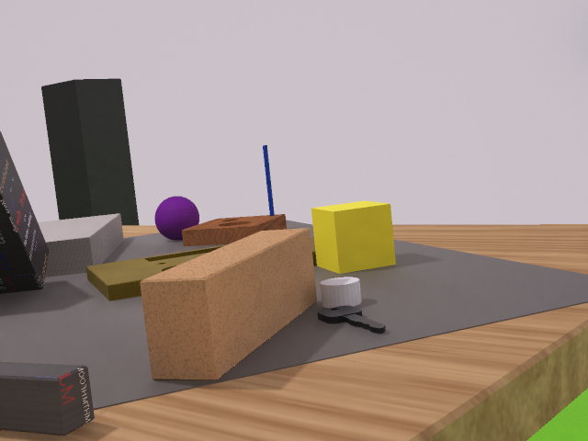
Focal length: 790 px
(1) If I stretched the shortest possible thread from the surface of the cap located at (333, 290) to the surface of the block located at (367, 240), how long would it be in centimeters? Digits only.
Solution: 7.6
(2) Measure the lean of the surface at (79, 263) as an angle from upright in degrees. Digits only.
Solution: 0
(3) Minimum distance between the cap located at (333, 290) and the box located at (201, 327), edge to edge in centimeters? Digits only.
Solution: 0.5
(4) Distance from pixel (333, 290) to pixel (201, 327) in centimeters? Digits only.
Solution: 11.8
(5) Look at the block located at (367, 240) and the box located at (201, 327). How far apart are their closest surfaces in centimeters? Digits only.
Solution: 7.9
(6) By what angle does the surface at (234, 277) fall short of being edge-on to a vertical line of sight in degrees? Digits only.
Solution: 0
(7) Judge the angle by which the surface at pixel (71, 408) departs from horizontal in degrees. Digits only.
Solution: 90
